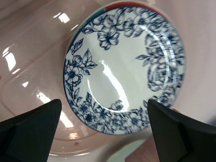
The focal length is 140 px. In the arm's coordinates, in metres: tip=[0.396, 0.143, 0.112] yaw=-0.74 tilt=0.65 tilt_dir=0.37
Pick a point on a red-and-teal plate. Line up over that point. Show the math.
Red-and-teal plate: at (134, 4)
Spot straight below the gripper: (88, 80)
Gap right in the picture ≈ 0.071 m
Gap up in the picture ≈ 0.111 m
Picture right, in the arm's axes = (cos(yaw), sin(yaw)) = (cos(-0.74), sin(-0.74)) = (0.738, -0.674)
Picture up, in the arm's axes = (-sin(yaw), cos(yaw)) = (0.674, 0.738)
Move = gap right × picture right + gap up × picture up = 0.071 × (0.738, -0.674) + 0.111 × (0.674, 0.738) = (0.127, 0.034) m
Target = tip + move = (0.396, 0.143) + (0.127, 0.034) = (0.523, 0.177) m
Length of the move = √(0.127² + 0.034²) = 0.131 m
Lined up before the move (within 0.02 m)? 0.131 ≥ 0.02, so no
